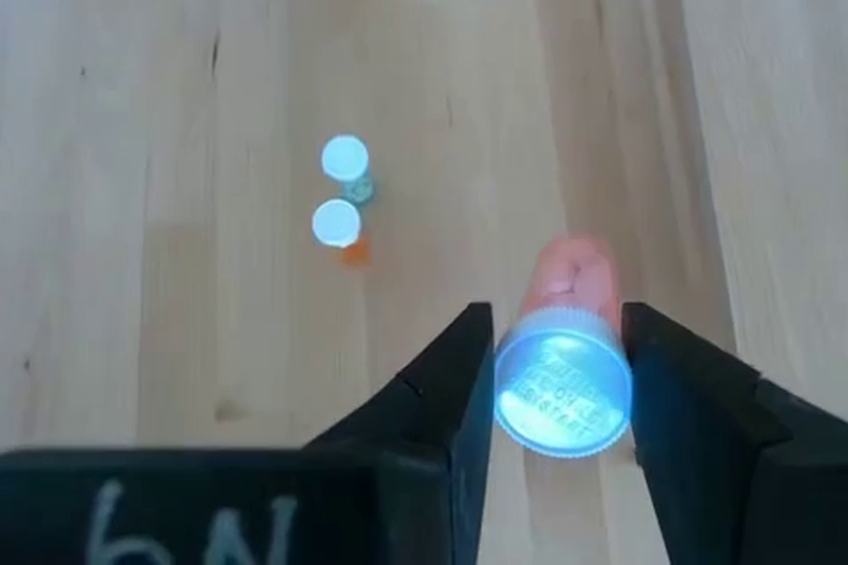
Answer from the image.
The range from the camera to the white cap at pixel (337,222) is 326 millimetres.
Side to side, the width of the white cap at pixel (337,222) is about 26 millimetres.
